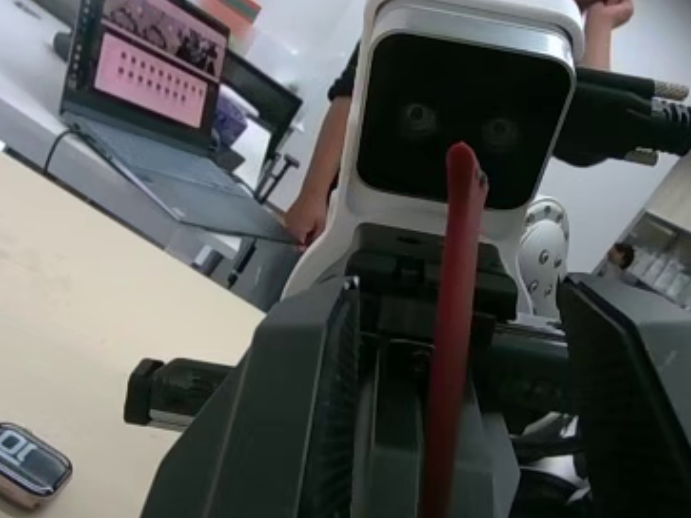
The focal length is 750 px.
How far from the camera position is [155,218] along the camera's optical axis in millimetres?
919

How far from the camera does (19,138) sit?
0.908 metres

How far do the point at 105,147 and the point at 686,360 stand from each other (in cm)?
93.5

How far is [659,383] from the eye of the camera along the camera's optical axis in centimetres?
6.7

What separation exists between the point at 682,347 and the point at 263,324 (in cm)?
4.2

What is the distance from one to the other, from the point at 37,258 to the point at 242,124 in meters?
0.858

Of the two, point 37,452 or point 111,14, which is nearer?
point 37,452

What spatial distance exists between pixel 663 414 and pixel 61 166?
0.933 m

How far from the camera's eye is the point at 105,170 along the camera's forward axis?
0.913 metres

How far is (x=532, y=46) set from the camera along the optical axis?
0.476 feet

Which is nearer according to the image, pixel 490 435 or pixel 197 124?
pixel 490 435

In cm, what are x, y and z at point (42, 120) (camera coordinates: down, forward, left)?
(-16.7, 91.9, 36.7)

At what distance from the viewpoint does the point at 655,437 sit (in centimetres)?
6.5

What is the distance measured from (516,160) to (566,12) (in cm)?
3.3

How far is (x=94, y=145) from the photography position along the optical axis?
92.9cm

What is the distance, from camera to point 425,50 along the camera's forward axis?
0.478 feet

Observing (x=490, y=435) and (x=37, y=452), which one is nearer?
(x=490, y=435)

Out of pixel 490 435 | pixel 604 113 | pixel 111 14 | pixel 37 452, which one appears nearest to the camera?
pixel 490 435

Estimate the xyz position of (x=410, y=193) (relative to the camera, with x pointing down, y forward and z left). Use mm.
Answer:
(-15, 170, -14)

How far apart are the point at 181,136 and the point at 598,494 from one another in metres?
1.065

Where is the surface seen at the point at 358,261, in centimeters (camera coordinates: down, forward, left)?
(0.1, 16.6, -0.3)

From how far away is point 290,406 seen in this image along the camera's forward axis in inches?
2.65

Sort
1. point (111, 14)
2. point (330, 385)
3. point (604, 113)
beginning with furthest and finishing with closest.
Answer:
1. point (111, 14)
2. point (604, 113)
3. point (330, 385)
